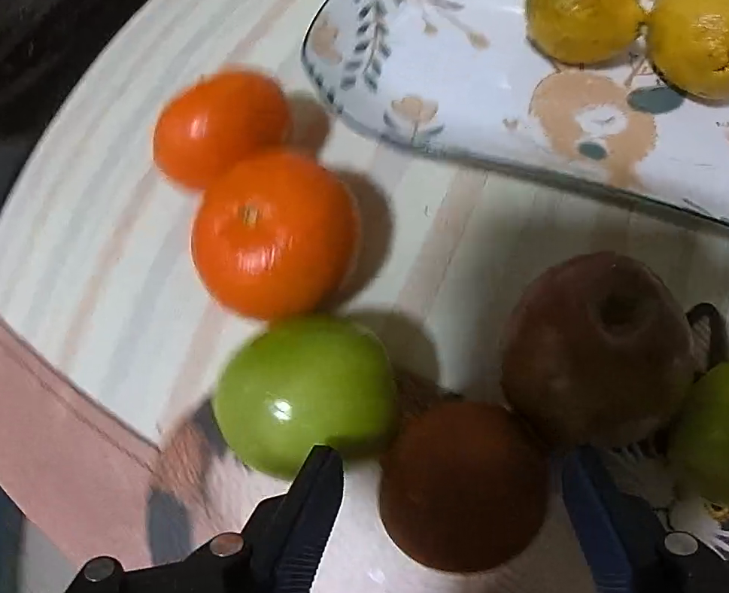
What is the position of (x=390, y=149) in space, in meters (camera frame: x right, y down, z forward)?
(0.010, -0.068, 0.205)

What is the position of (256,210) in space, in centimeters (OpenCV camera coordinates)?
(-3.7, -2.9, 14.9)

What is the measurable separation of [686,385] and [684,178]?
0.11 metres

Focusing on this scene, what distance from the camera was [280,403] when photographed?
0.12 m

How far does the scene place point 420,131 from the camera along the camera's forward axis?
18.7cm

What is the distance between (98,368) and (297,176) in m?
0.14

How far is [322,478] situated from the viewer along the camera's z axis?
95 mm

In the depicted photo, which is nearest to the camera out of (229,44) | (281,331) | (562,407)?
(562,407)

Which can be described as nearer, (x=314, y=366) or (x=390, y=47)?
(x=314, y=366)

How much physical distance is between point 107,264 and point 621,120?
26.7 centimetres

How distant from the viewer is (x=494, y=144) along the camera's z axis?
0.597 feet

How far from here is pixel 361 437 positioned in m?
0.13

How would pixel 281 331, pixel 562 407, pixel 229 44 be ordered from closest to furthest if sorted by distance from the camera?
pixel 562 407
pixel 281 331
pixel 229 44

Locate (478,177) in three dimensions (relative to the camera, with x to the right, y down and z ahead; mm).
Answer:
(48, -53, 193)

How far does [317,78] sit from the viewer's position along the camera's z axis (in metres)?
0.19

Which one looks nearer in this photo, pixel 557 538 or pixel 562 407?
pixel 562 407

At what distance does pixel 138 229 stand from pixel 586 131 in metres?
0.22

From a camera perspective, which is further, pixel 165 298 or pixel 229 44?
pixel 229 44

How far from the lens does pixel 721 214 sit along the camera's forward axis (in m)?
0.15

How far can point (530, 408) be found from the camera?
122mm

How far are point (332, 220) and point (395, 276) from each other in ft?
0.14

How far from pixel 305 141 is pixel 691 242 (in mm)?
186

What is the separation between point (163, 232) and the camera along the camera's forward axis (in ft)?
0.71
